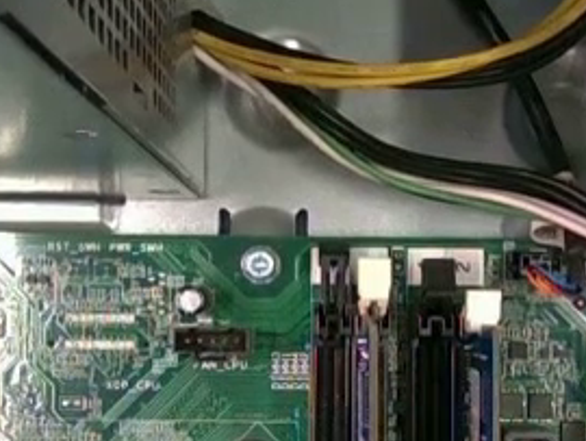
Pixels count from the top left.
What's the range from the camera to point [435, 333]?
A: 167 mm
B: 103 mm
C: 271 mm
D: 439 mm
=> A
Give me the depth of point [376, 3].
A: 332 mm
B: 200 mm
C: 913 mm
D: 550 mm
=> B
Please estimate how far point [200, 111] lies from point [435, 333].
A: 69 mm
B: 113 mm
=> A
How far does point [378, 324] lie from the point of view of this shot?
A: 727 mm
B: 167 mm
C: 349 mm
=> B
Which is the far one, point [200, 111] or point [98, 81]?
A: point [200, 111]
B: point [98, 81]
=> A
